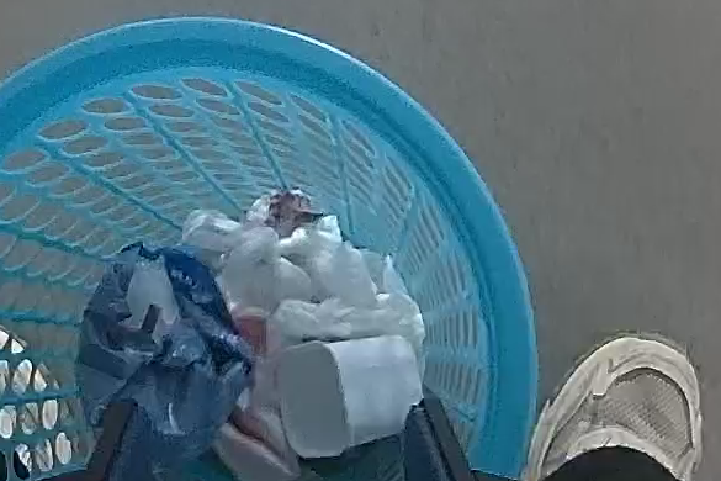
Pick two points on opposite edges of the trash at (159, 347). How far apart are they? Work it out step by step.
Actual size ≈ 9.3 cm
Edge pixels: (87, 309), (242, 392)
Size in the image = √((242 − 87)² + (392 − 309)²) = 176 px
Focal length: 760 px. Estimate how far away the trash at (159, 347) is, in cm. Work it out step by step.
Depth = focal length × actual size / size in the image = 760 × 9.3 / 176 = 40.2 cm
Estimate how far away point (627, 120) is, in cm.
47.1
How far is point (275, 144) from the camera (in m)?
0.362
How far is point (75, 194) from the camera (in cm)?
36.6
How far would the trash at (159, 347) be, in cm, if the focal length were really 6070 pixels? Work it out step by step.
Depth = focal length × actual size / size in the image = 6070 × 9.3 / 176 = 320.7 cm
